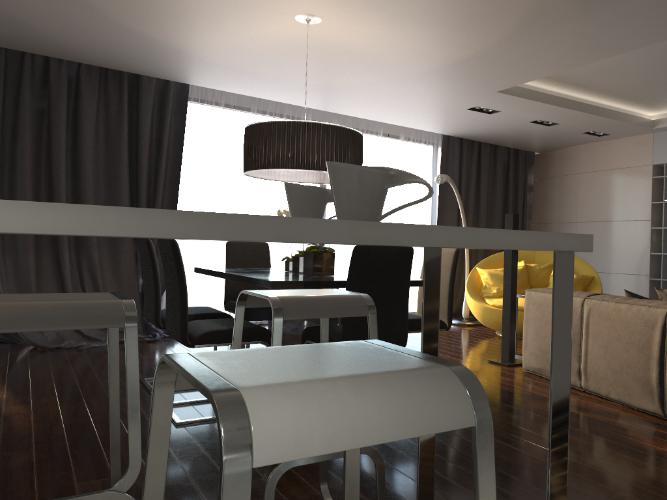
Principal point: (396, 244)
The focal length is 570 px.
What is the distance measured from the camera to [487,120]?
269 inches

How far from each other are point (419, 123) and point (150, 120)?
3.08 metres

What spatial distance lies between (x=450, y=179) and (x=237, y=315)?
15.5ft

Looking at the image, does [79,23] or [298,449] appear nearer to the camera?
[298,449]

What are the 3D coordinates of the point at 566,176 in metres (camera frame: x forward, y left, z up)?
(8.41, -2.49, 0.99)

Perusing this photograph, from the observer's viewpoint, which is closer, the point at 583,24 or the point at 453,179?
the point at 583,24

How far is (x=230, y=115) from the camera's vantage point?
20.9 feet

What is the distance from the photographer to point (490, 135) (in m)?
7.69

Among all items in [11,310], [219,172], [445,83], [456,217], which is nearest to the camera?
[11,310]

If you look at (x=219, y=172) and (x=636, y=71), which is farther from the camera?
(x=219, y=172)

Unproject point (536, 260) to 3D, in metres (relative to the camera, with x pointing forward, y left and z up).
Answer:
(7.03, -1.72, -0.20)

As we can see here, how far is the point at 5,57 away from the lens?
4.96 meters

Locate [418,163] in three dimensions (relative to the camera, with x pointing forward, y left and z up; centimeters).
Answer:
(811, -31, 114)

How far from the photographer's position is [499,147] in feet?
28.1

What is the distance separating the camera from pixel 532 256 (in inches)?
278

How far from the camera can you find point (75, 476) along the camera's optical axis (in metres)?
2.29

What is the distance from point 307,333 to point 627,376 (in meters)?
1.96

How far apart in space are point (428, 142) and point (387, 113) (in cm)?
175

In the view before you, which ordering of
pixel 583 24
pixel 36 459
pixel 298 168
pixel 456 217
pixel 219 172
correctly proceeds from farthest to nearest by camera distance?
1. pixel 456 217
2. pixel 219 172
3. pixel 583 24
4. pixel 298 168
5. pixel 36 459

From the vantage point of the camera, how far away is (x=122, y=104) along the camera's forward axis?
547cm

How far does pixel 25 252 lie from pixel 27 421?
8.23ft

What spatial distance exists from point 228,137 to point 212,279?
1.58 metres

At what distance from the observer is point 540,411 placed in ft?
11.2
